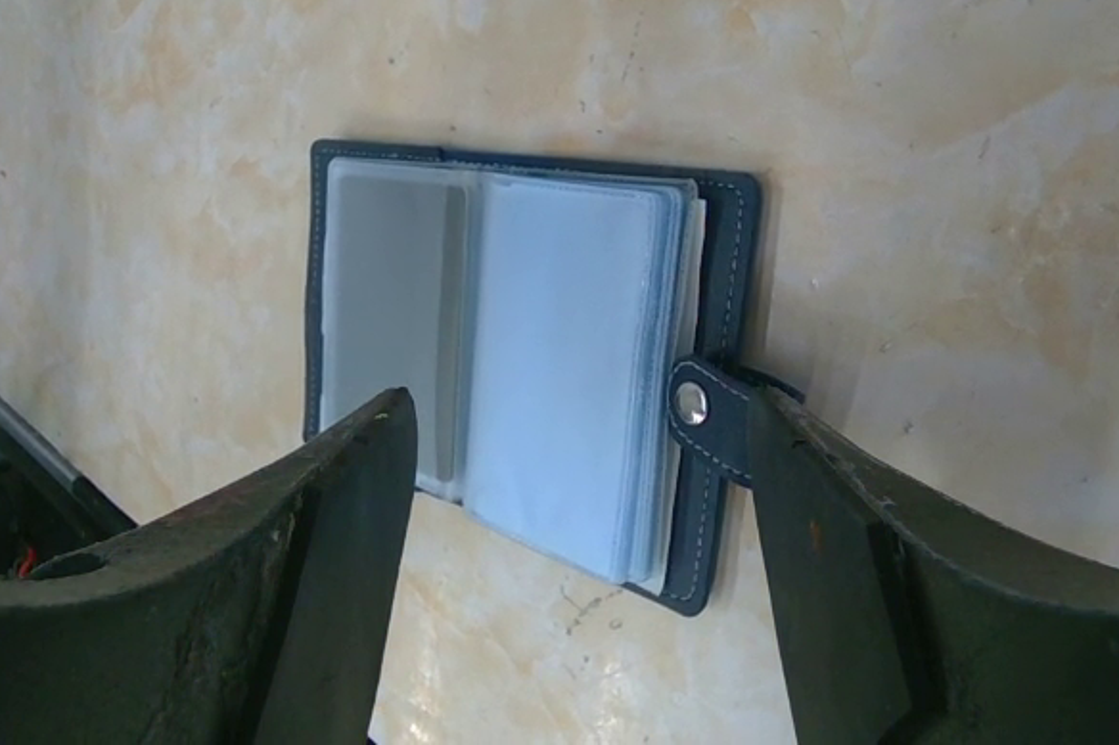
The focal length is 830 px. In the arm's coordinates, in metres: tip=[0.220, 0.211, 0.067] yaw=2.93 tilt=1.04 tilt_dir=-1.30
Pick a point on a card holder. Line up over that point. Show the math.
Card holder: pixel (414, 309)
Where the gripper would land: (694, 386)
Offset right in the picture: about -0.096 m
Offset up in the picture: about 0.014 m
Picture right, in the arm's axes = (cos(yaw), sin(yaw)) = (cos(2.93), sin(2.93)) = (-0.978, 0.210)
Picture up, in the arm's axes = (-sin(yaw), cos(yaw)) = (-0.210, -0.978)
Move = offset right * picture right + offset up * picture up = -0.096 * (-0.978, 0.210) + 0.014 * (-0.210, -0.978) = (0.091, -0.034) m
New position = tip + move = (0.220, 0.211) + (0.091, -0.034) = (0.311, 0.177) m
Distance to move = sqrt(0.091^2 + (-0.034)^2) = 0.097 m
Lined up before moving (within 0.02 m)? 0.097 >= 0.02, so no
